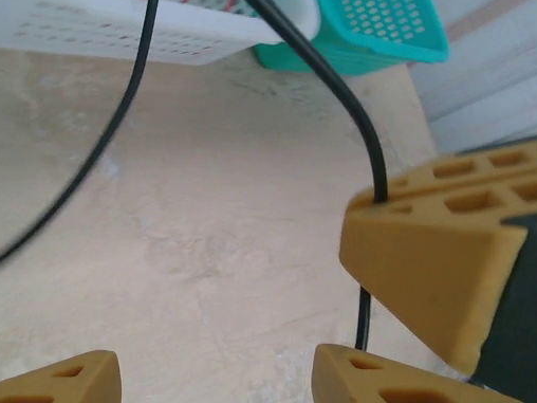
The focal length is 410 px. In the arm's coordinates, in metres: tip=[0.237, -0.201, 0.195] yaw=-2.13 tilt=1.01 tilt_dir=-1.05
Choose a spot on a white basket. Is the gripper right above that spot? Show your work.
White basket: pixel (67, 29)
Going straight down, the gripper lands at: (19, 374)
Gap right in the image ≈ -0.020 m (measured parallel to the ground, though from here the point appears right of the landing spot)
Gap up in the image ≈ 0.192 m
Image right, in the arm's axes = (cos(yaw), sin(yaw)) = (cos(-2.13), sin(-2.13)) = (-0.531, -0.848)
Image up, in the arm's axes = (-sin(yaw), cos(yaw)) = (0.848, -0.531)
Move = gap right × image right + gap up × image up = -0.020 × (-0.531, -0.848) + 0.192 × (0.848, -0.531) = (0.173, -0.085) m
Goal = tip + move = (0.237, -0.201) + (0.173, -0.085) = (0.410, -0.286) m
Length of the move = √(0.173² + (-0.085)²) = 0.193 m
Lined up (within 0.02 m)? 0.193 ≥ 0.02, so no
